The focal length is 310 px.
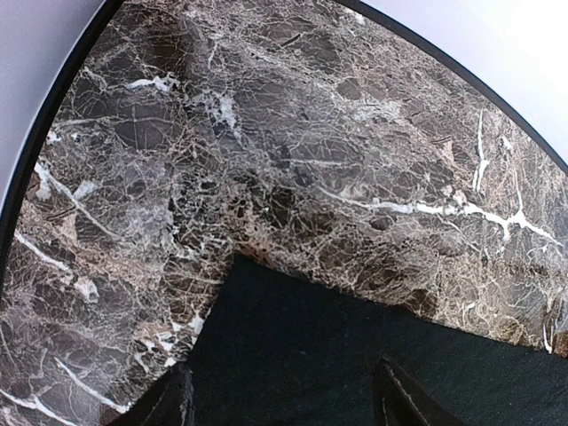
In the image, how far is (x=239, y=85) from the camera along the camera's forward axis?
0.17 m

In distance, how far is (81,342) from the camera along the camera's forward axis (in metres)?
0.14

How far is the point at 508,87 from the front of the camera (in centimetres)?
20.9

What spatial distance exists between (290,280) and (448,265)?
4.59 inches

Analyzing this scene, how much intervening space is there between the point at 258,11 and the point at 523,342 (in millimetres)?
363

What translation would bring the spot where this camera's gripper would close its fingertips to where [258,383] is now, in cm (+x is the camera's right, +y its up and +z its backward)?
(-1.3, -4.7, -7.0)

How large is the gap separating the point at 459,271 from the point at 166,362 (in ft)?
0.68

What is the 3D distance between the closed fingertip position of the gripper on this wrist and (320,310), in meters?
0.08

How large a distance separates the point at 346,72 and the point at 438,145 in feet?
0.27

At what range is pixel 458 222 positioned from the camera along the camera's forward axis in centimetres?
19.3

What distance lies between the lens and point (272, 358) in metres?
0.16

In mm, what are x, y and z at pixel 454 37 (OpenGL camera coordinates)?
(149, 147, -194)

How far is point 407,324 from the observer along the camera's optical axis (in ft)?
0.60

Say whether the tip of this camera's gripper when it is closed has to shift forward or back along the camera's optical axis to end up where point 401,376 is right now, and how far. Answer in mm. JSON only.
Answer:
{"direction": "back", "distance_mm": 19}

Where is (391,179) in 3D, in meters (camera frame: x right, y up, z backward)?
(0.073, 0.022, -0.183)

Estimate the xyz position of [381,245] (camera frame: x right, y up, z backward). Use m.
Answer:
(0.065, -0.019, -0.180)

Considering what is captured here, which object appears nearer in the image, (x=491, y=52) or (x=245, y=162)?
(x=245, y=162)

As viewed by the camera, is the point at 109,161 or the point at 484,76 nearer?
the point at 109,161

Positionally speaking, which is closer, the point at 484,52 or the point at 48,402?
the point at 48,402

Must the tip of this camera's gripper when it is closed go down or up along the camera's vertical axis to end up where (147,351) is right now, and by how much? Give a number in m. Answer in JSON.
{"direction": "down", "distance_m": 0.024}

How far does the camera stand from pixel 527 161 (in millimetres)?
215

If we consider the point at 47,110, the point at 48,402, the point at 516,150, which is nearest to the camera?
the point at 48,402

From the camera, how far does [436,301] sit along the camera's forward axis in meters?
0.19

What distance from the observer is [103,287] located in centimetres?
14.9

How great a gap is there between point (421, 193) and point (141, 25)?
0.21m

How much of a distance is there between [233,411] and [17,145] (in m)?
0.24

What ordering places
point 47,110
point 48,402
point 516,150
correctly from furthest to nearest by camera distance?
point 516,150 → point 47,110 → point 48,402
